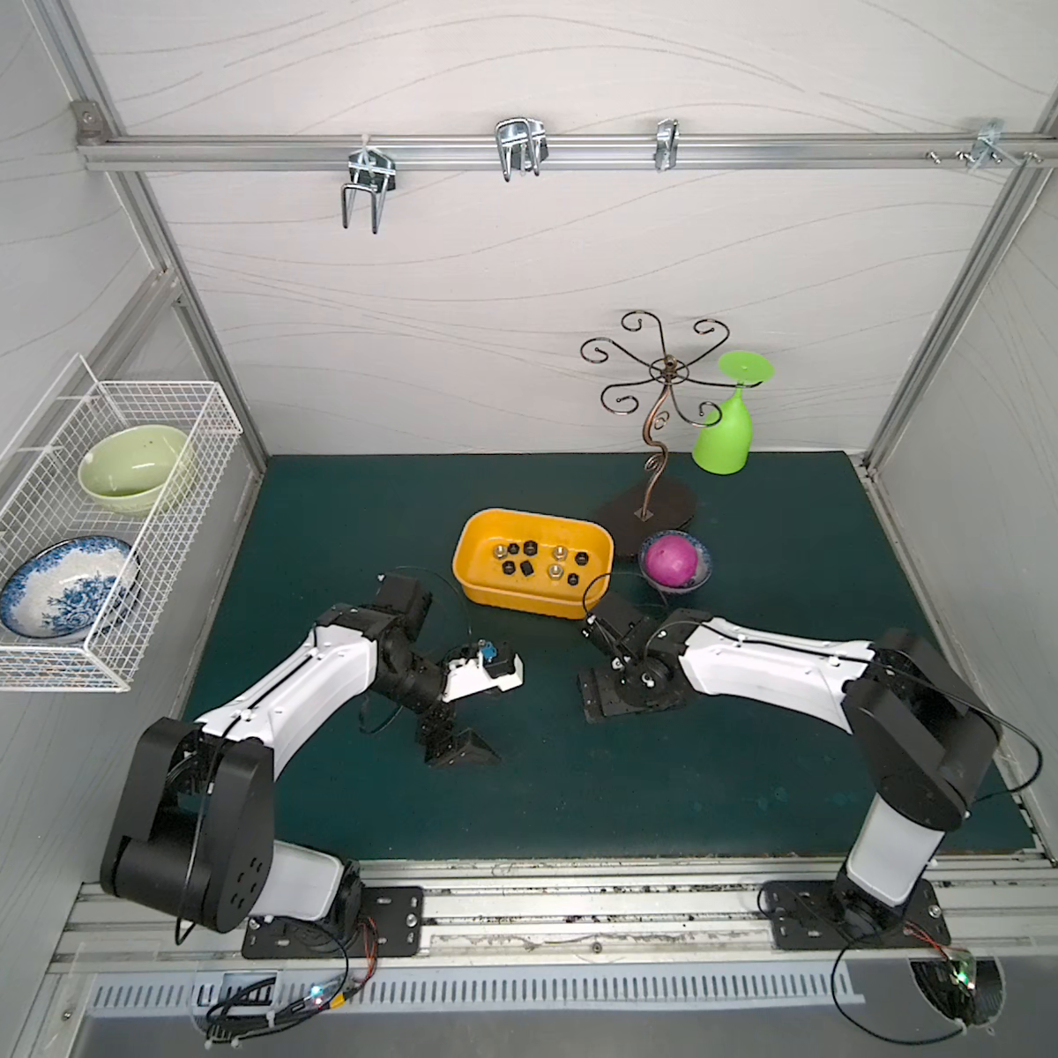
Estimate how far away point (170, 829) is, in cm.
44.8
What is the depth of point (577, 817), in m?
0.83
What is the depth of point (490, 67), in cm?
76.7
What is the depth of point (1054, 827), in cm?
85.7
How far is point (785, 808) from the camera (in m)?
0.84
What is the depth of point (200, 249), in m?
0.94
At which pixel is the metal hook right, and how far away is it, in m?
(987, 148), 0.784 m
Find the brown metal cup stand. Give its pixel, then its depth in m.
(670, 374), 0.904 m
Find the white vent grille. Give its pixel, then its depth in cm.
(779, 985), 71.5 cm
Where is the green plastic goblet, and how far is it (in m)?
(720, 447), 0.957 m
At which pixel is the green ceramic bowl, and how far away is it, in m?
(126, 473), 0.727 m
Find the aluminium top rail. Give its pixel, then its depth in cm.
(96, 148), 77.9 cm
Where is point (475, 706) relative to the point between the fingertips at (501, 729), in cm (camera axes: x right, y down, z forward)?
-2.3, -5.2, -8.1
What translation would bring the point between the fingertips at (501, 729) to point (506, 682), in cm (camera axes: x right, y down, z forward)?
1.1, -7.8, -7.7
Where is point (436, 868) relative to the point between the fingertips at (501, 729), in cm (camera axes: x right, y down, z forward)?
-8.1, 17.6, 0.8
